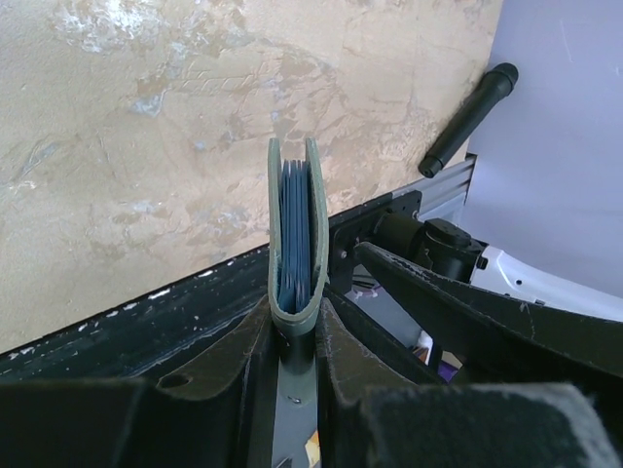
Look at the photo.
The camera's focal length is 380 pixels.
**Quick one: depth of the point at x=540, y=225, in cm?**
around 65.4 centimeters

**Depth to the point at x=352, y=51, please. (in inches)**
around 14.4 inches

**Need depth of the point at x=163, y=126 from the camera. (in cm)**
around 25.8 centimeters

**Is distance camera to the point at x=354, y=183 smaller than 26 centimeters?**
no

